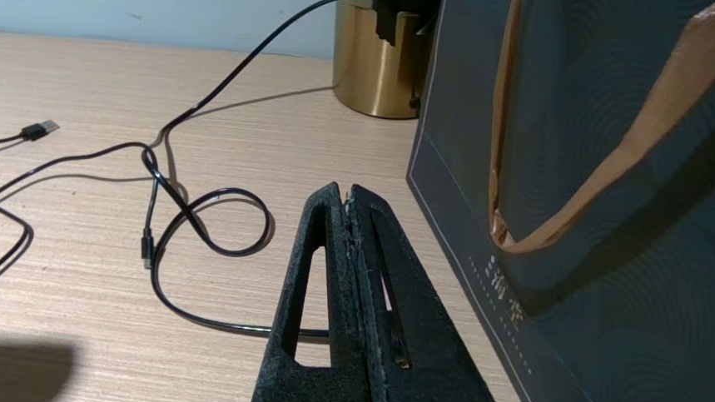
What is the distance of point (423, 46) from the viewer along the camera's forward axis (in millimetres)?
484

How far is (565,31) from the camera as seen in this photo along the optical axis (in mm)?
245

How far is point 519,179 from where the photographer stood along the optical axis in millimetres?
292

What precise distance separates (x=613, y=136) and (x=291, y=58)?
1.449 feet

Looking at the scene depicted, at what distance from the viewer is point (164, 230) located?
1.281 ft

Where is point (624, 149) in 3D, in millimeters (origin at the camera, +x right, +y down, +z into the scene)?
(83, -16, 178)

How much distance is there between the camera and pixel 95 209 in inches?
15.77

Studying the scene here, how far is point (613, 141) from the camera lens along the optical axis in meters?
0.227

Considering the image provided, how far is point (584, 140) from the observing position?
0.796 feet

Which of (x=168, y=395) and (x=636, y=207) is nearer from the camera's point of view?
(x=636, y=207)

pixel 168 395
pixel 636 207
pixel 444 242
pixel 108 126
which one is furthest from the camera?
pixel 108 126

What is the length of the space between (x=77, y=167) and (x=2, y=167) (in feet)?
0.206

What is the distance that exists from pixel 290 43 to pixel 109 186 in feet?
0.915

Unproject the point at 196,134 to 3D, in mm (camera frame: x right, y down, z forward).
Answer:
(-147, -61, 485)

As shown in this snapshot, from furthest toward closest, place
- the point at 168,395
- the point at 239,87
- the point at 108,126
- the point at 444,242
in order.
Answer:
the point at 239,87, the point at 108,126, the point at 444,242, the point at 168,395

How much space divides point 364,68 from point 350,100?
40 mm

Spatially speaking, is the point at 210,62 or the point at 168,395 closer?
the point at 168,395

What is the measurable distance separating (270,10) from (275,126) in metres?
0.160

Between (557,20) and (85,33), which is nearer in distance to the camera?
(557,20)

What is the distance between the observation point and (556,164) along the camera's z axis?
0.863ft

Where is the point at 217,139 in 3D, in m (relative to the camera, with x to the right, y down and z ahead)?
(-0.127, -0.056, 0.483)

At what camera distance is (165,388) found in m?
0.296
